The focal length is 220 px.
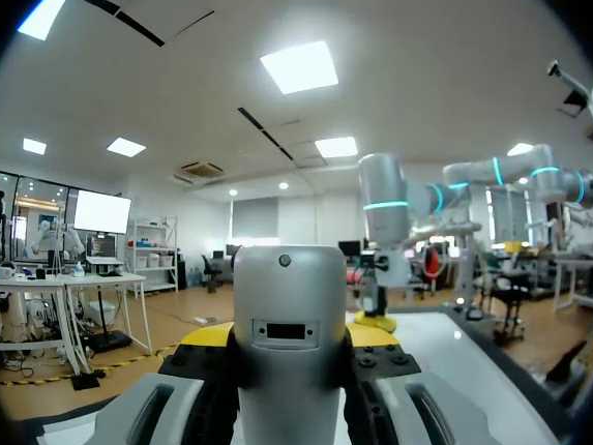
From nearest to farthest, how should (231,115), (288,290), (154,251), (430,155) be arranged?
(288,290) → (231,115) → (430,155) → (154,251)

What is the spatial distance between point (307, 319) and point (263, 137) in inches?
130.65

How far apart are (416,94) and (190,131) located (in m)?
2.98

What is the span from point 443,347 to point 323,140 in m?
3.23

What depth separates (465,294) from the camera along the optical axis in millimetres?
1724

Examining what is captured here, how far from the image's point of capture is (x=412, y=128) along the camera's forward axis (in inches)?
103.77

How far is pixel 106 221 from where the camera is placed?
1496 mm

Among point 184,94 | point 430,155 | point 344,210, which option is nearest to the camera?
point 184,94

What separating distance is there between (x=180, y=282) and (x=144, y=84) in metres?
4.31

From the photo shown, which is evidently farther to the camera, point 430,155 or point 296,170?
point 296,170

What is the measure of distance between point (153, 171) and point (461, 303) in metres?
5.71

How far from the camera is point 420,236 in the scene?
1.54 meters

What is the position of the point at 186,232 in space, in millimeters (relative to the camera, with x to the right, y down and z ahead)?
(-2764, 229, 5051)

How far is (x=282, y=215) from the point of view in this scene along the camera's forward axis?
18.010 ft

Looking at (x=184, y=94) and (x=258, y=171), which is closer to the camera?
(x=184, y=94)

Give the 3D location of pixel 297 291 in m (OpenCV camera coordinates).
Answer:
(0.000, 0.025, 0.077)

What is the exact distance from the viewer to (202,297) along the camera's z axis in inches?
154.16

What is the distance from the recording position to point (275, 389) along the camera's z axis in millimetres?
68

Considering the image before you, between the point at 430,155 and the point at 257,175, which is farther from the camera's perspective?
the point at 257,175

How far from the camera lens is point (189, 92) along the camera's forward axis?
1902 millimetres

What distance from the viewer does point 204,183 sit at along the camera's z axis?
496.2cm

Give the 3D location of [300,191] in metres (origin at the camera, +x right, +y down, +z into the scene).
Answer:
(0.103, -0.754, 5.391)

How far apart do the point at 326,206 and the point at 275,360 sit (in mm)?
5244
